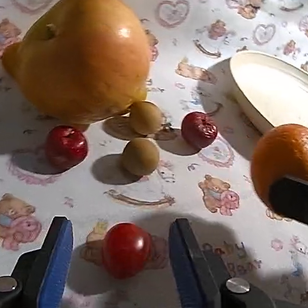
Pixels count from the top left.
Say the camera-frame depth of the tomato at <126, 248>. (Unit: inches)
5.5 in
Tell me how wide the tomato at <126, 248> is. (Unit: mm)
23 mm
